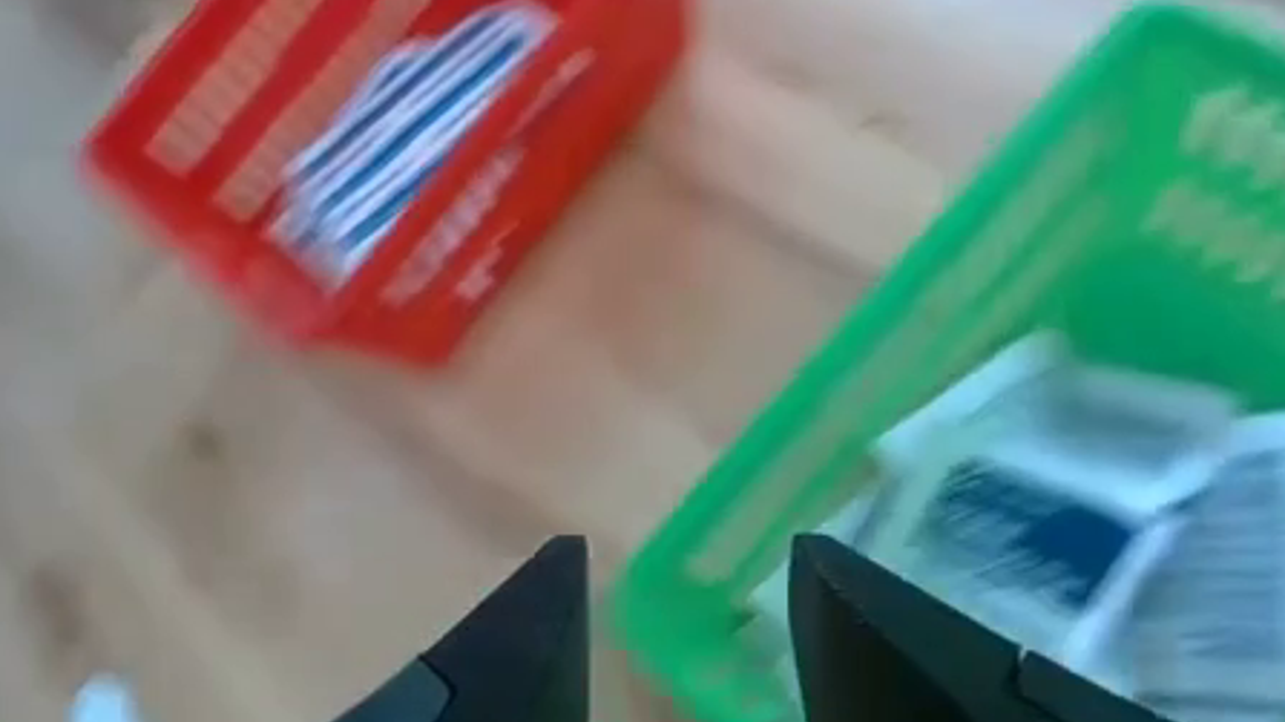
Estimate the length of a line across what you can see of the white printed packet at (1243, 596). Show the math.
True size ≈ 4.8 cm
Edge pixels: (1243, 421), (1243, 703)
Size in pixels = 703 − 421 = 282 px
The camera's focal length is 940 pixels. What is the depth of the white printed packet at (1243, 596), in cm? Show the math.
Depth = focal length × true size / size in pixels = 940 × 4.8 / 282 = 16.0 cm
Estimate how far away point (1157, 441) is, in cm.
16.7
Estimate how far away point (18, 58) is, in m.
0.384
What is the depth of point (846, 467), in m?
0.189
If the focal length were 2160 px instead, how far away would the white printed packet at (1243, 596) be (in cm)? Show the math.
Depth = focal length × true size / size in pixels = 2160 × 4.8 / 282 = 36.8 cm
